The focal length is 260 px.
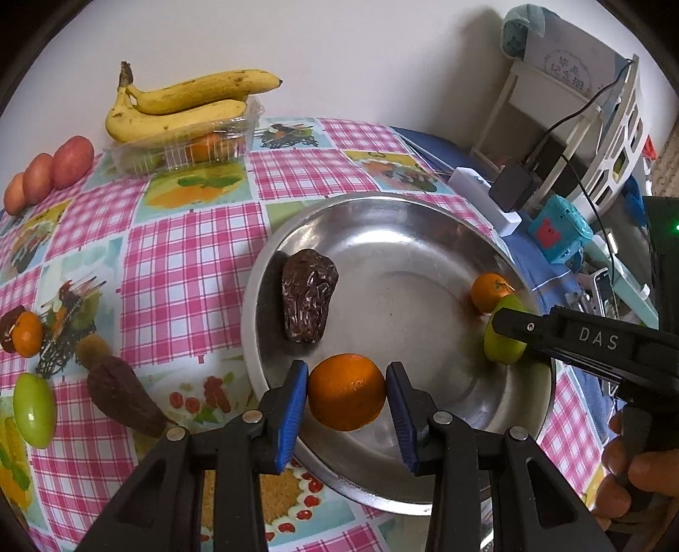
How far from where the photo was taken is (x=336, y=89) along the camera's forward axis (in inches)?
12.93

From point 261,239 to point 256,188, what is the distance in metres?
0.07

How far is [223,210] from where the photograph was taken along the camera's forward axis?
192 millimetres

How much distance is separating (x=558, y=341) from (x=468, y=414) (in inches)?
3.51

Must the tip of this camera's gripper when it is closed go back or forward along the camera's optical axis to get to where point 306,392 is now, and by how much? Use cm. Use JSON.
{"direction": "back", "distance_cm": 2.1}

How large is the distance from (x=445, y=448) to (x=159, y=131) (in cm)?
31.2

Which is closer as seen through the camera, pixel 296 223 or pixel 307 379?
pixel 307 379

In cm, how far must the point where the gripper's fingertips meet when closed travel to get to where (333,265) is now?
6.0

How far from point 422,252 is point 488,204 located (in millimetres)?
157

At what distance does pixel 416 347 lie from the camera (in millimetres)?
174

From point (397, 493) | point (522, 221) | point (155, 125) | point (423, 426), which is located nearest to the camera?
point (423, 426)

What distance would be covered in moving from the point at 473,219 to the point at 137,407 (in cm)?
34.6

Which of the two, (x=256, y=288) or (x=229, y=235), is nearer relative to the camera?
(x=256, y=288)

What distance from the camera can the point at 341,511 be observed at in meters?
0.11

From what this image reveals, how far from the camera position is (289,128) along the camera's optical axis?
31.9 cm

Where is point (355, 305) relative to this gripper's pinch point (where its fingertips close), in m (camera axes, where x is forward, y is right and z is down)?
(0.050, 0.009, -0.030)

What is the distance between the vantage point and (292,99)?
321mm

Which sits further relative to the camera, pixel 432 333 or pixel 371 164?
pixel 371 164

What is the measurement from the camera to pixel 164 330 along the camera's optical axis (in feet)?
0.45

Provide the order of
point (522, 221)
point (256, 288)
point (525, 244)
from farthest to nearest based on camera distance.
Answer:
point (522, 221) > point (525, 244) > point (256, 288)

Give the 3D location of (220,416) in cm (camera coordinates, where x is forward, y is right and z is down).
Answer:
(12.1, -6.8, 6.5)

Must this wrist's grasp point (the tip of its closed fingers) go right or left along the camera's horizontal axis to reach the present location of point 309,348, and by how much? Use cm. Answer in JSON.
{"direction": "left", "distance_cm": 2.0}

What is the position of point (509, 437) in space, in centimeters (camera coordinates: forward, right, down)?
(6.1, 5.2, 4.3)

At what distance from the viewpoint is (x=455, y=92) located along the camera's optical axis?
0.38 m

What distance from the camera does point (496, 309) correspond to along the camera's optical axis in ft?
0.56

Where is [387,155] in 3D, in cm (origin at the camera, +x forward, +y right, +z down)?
(33.0, 6.2, -20.6)
